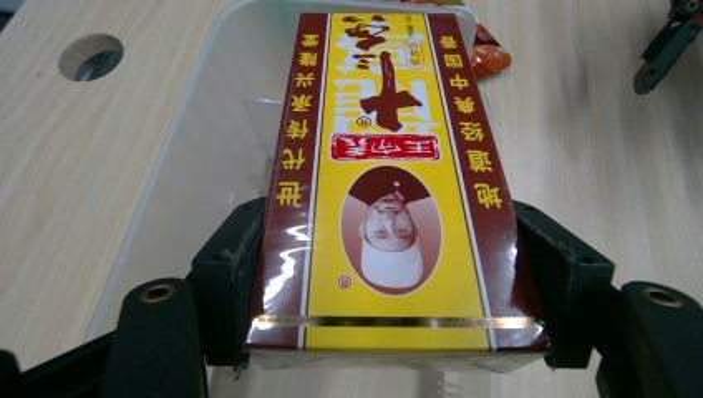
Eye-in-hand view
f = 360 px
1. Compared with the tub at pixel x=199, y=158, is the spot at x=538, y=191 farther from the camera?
yes
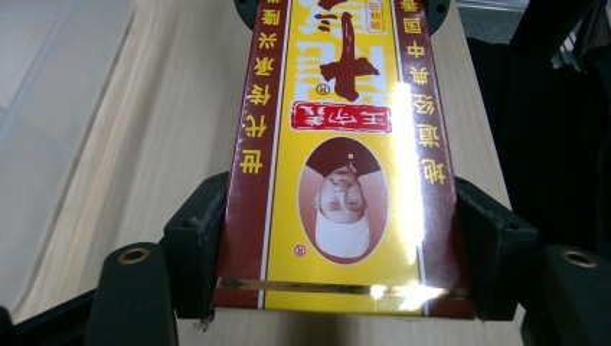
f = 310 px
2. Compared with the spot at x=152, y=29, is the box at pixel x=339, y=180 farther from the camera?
no
